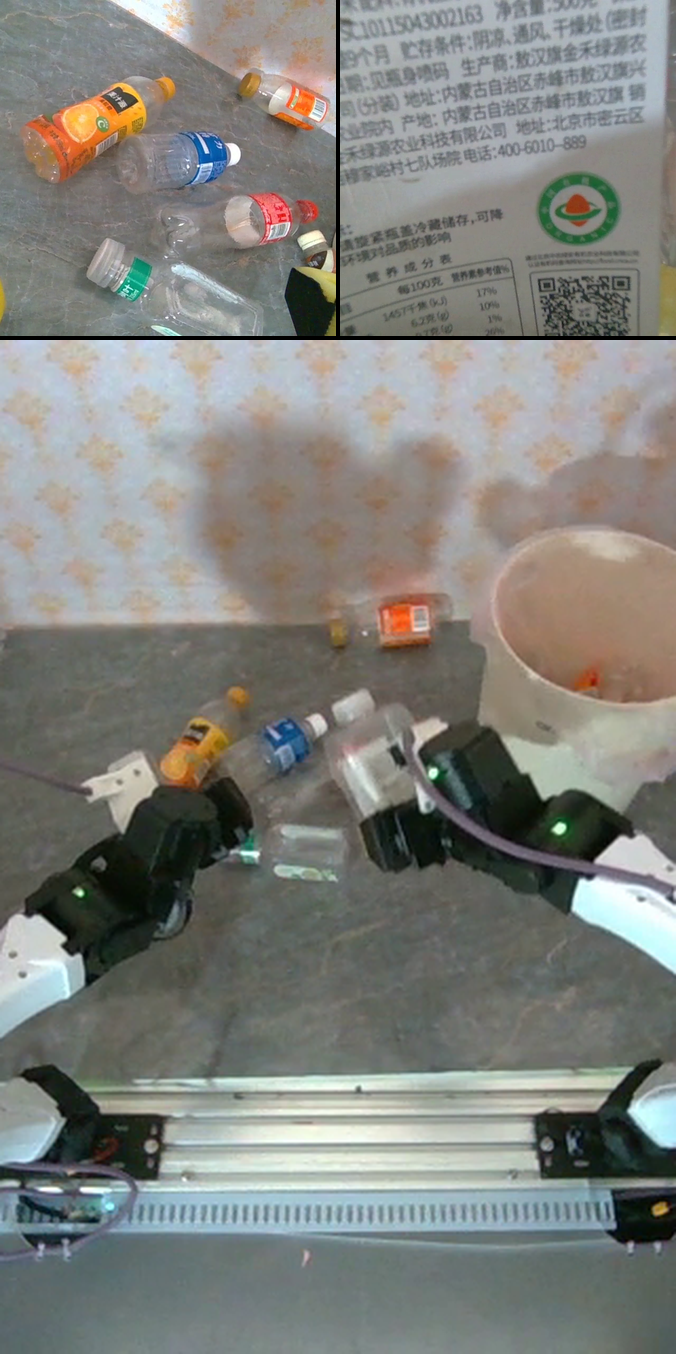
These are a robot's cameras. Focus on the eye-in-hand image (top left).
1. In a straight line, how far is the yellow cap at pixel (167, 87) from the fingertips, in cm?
around 31.5cm
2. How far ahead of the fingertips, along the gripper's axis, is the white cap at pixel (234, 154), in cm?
around 27.6cm
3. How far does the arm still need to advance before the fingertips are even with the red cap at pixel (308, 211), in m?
around 0.256m
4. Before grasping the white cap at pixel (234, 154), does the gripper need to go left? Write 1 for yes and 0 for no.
0
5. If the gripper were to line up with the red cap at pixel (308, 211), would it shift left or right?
right
